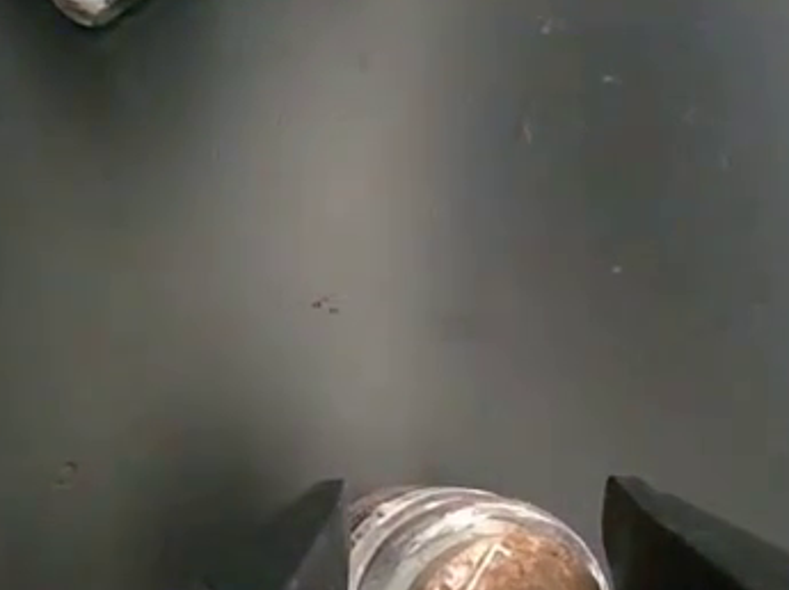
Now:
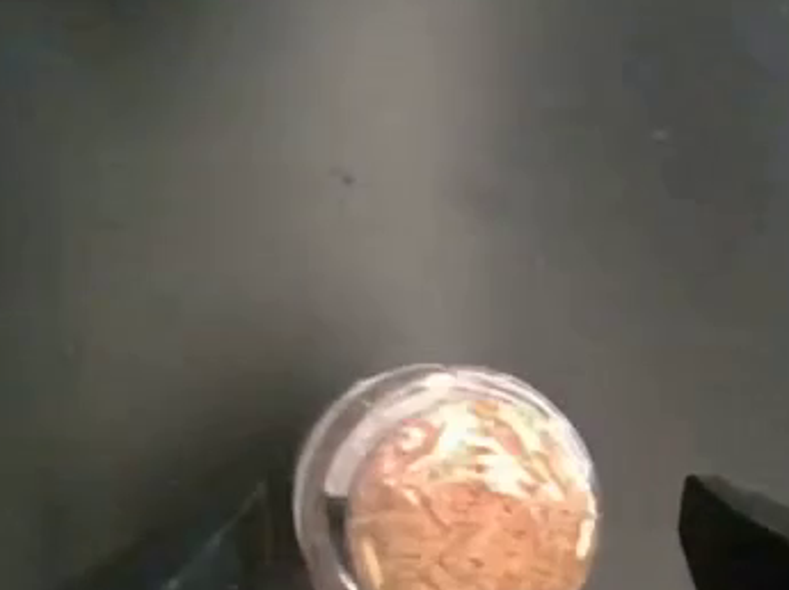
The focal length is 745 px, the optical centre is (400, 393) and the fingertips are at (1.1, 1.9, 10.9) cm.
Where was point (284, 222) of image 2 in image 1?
[266, 345]
